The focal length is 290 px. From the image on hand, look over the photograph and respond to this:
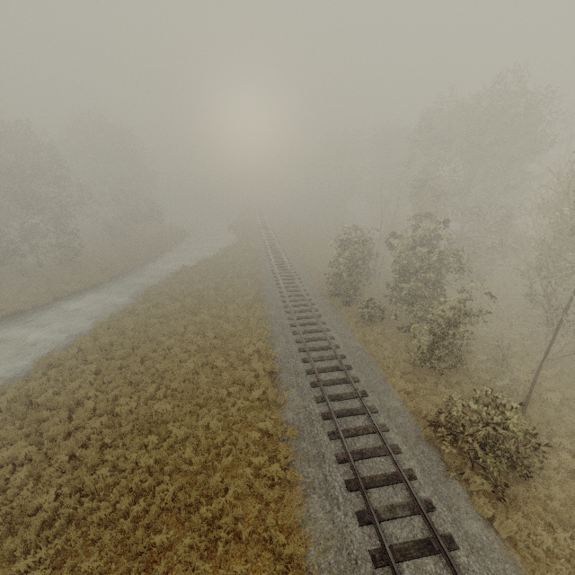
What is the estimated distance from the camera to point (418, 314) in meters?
17.5

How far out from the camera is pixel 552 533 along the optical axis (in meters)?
8.60

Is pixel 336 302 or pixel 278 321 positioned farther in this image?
pixel 336 302

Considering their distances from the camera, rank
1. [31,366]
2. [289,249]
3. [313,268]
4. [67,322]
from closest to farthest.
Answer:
[31,366]
[67,322]
[313,268]
[289,249]

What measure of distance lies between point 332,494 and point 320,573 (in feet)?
6.79

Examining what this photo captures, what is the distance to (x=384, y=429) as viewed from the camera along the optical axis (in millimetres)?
11688

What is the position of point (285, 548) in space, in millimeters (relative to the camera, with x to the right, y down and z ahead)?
(-66, 7681, 8461)

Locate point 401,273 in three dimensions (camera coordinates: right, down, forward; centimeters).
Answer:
(710, -87, 1797)

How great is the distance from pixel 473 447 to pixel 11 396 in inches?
800

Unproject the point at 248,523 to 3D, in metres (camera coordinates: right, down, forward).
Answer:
(-1.26, 7.59, 9.26)

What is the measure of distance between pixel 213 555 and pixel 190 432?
14.9ft

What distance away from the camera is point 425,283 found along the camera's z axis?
54.6ft

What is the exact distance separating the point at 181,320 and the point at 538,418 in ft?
67.4

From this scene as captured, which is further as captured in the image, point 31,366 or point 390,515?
point 31,366

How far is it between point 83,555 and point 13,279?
102ft

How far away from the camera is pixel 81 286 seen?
90.8 feet

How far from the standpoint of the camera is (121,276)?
31.3 meters

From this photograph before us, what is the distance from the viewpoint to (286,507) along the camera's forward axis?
9555mm

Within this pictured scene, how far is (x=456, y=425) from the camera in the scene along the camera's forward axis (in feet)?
35.9

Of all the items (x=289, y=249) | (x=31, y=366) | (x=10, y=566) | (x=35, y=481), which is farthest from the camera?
(x=289, y=249)

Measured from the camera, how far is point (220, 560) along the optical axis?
27.5 ft

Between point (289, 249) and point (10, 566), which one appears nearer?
point (10, 566)
